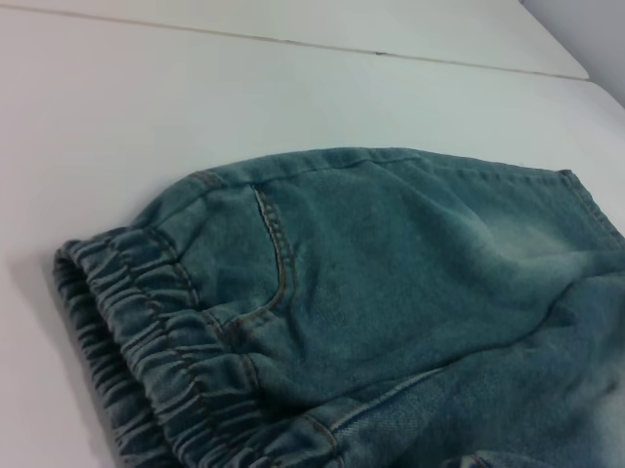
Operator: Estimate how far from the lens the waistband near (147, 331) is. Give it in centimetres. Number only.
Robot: 23.2
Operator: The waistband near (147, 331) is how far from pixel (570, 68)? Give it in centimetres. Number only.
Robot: 78.5
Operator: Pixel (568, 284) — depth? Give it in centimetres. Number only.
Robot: 38.7
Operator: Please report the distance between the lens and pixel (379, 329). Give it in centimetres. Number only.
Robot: 31.0
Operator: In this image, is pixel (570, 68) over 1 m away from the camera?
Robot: no
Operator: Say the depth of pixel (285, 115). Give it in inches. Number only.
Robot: 16.1
